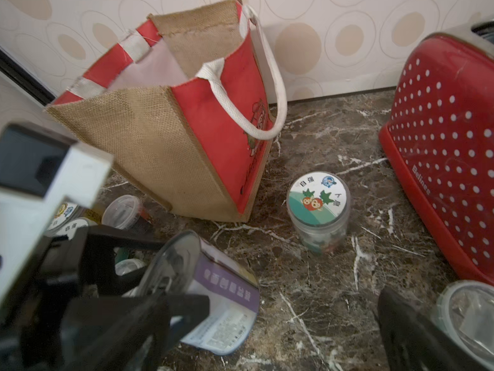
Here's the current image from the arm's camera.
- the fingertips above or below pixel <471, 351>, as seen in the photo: Above
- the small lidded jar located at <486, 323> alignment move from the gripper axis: Right 20 centimetres, then down 11 centimetres
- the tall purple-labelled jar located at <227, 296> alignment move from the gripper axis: Left 4 centimetres, then down 7 centimetres
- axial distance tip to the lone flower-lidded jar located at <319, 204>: 17 centimetres
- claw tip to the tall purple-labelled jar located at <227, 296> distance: 10 centimetres
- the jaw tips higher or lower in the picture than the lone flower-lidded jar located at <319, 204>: Lower
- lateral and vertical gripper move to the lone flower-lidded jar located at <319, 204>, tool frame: Right 6 centimetres, then down 6 centimetres
